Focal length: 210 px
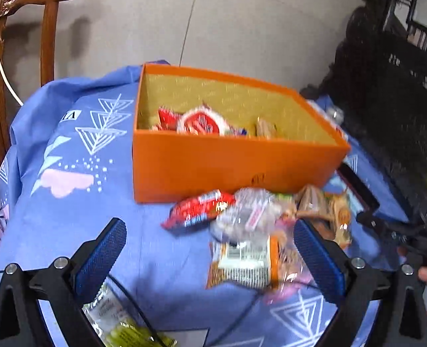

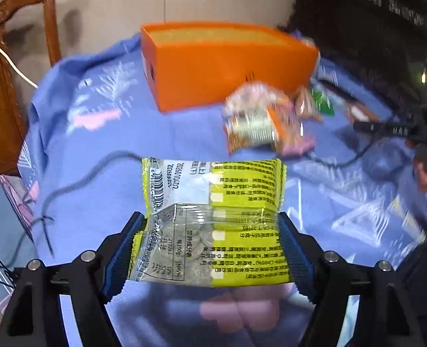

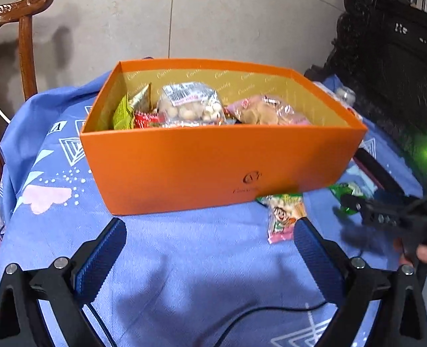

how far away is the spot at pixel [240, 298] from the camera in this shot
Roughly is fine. about 171mm
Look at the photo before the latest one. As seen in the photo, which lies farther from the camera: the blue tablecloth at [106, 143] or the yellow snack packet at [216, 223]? the blue tablecloth
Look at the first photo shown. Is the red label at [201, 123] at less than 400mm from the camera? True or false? true
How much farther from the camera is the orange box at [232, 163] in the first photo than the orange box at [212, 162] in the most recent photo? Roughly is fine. 51mm
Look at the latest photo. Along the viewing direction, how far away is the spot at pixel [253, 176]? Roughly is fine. about 215mm
